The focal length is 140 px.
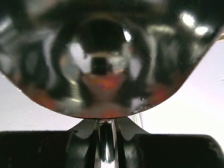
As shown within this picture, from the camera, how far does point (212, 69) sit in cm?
44.7

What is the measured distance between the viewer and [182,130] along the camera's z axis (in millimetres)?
588

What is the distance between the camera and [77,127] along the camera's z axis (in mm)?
78

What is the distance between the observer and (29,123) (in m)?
0.515

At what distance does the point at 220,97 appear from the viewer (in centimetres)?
44.6

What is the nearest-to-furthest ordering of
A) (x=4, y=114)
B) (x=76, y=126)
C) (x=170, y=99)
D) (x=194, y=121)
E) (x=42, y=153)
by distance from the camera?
(x=42, y=153) < (x=76, y=126) < (x=4, y=114) < (x=194, y=121) < (x=170, y=99)

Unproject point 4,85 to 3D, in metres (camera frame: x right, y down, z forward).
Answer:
(-0.376, 0.003, 0.475)

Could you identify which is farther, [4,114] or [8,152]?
[4,114]

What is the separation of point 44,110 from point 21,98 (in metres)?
0.094

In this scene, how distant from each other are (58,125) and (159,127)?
19.07 inches

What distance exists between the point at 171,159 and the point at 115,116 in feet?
0.095

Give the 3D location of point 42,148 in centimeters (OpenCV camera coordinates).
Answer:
(-1.6, 1.5, 3.1)

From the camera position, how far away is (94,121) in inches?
3.50

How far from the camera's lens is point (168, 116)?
63.3cm

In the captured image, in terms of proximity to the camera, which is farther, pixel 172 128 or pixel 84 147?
pixel 172 128

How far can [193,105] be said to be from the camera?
0.523 meters

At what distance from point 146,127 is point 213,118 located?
317mm

